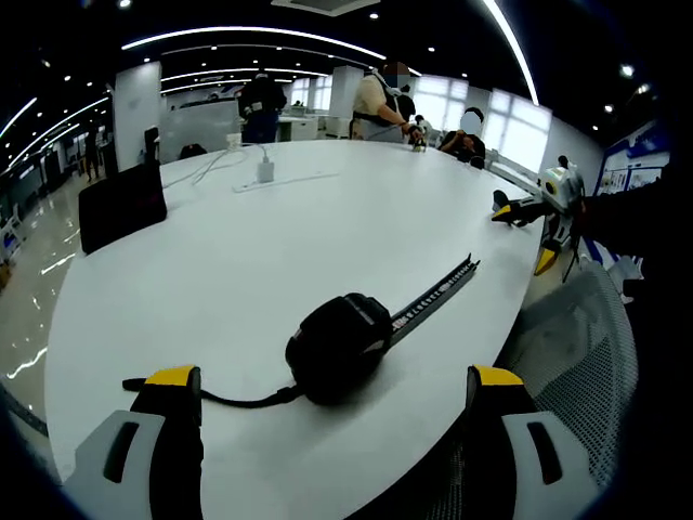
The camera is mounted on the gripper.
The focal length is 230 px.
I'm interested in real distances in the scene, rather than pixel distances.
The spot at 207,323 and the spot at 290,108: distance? 5.72 metres
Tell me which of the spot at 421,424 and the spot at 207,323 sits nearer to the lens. the spot at 421,424
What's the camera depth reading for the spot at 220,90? 4.20 metres
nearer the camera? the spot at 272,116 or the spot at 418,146 the spot at 418,146
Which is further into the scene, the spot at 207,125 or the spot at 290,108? the spot at 290,108
